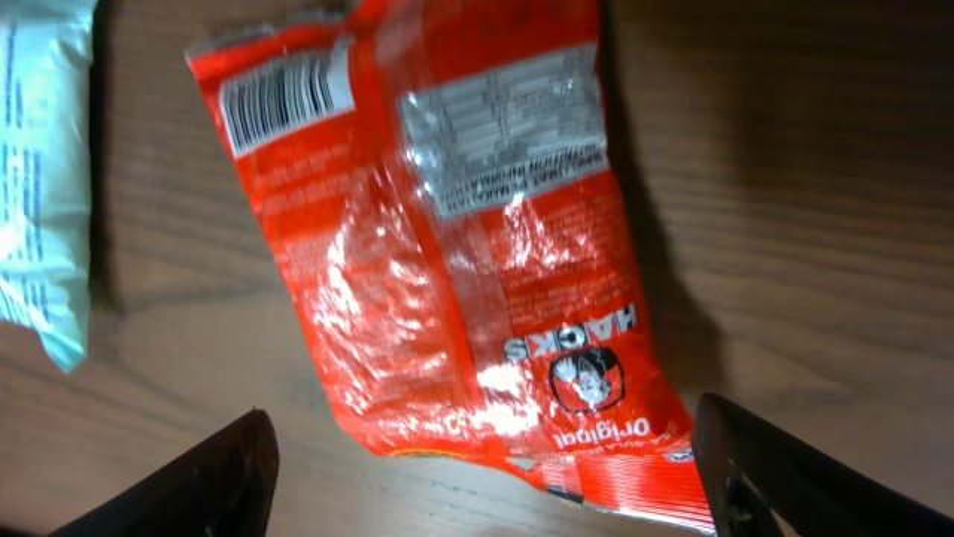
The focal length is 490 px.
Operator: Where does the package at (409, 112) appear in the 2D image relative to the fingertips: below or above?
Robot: above
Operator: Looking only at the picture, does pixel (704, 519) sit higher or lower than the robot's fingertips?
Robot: lower
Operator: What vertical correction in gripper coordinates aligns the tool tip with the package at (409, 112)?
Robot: up by 5.8 cm
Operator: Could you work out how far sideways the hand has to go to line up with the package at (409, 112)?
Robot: left by 1.4 cm
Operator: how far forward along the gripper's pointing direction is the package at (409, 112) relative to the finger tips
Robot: around 3.9 cm
